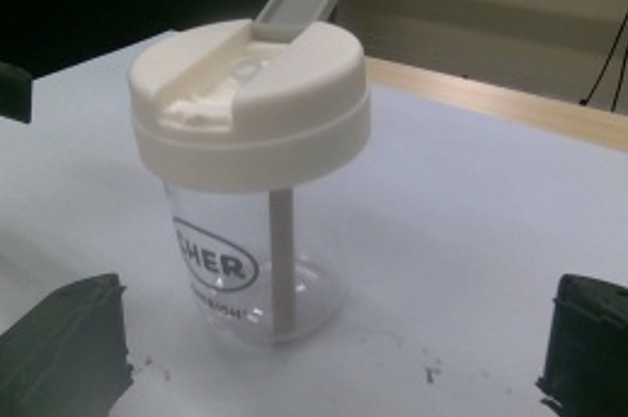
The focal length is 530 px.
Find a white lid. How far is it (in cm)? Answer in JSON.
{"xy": [250, 107], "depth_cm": 15.0}
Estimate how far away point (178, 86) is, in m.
0.16
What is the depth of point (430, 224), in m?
0.29
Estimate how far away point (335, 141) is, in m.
0.17
